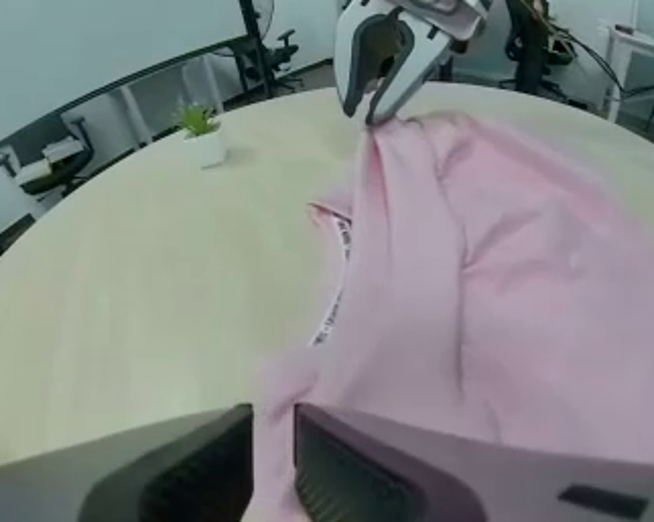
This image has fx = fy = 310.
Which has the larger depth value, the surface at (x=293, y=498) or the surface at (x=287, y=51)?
the surface at (x=287, y=51)

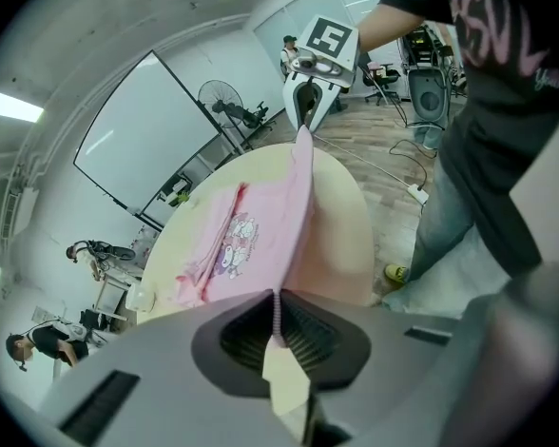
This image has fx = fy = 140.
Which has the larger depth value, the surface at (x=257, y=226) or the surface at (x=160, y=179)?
the surface at (x=160, y=179)

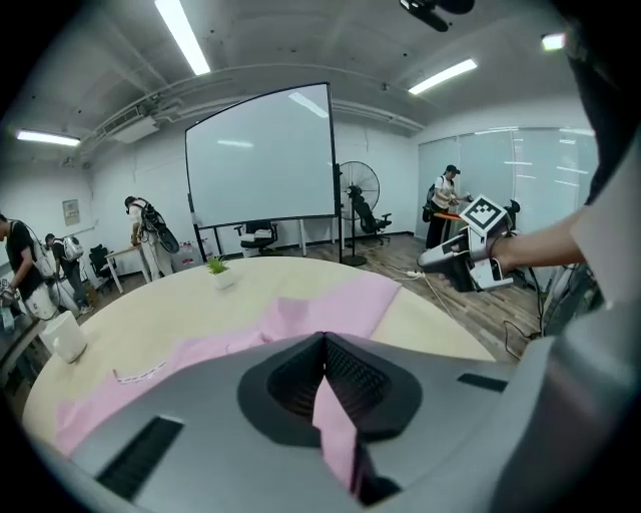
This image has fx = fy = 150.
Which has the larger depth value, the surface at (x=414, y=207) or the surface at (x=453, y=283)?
the surface at (x=414, y=207)

